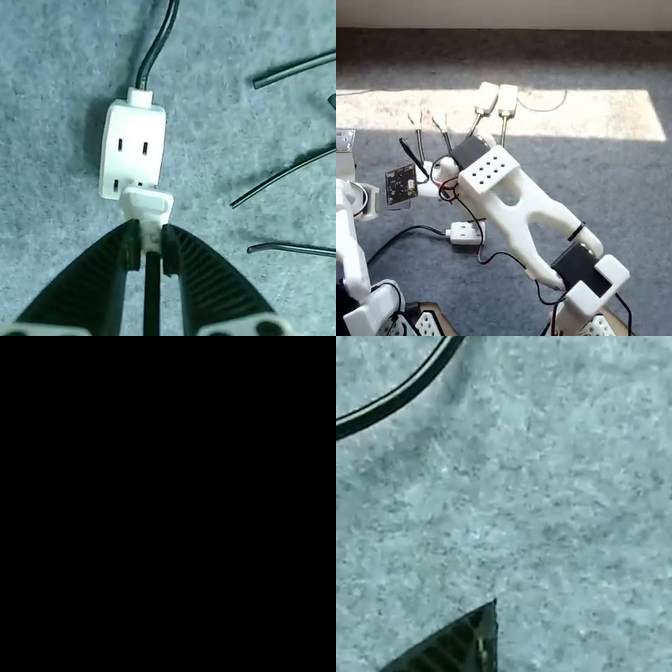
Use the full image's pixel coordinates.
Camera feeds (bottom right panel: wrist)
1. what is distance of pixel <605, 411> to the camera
12.5 centimeters
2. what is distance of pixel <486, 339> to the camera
12.9 centimeters
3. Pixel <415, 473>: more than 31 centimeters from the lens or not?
no
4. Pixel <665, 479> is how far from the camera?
12.4 centimeters
